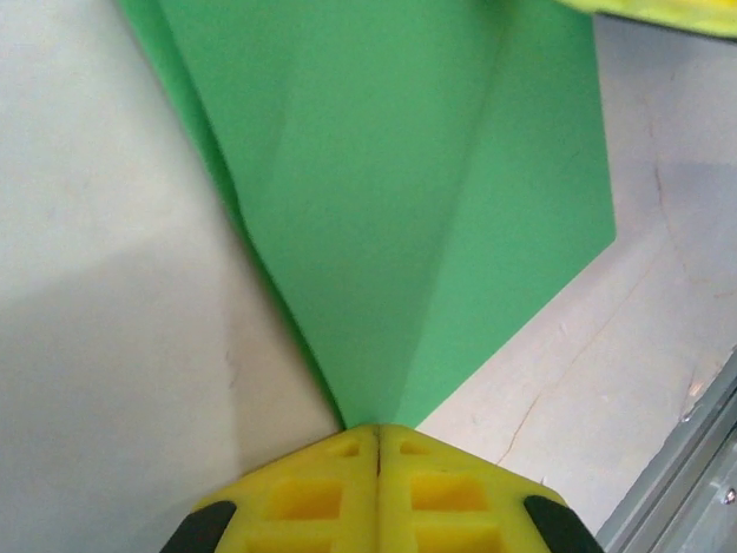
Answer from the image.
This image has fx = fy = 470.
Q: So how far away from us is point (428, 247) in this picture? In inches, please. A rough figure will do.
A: 4 inches
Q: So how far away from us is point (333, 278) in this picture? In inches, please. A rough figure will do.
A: 3 inches
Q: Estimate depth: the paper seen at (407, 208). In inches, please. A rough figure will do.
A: 3 inches
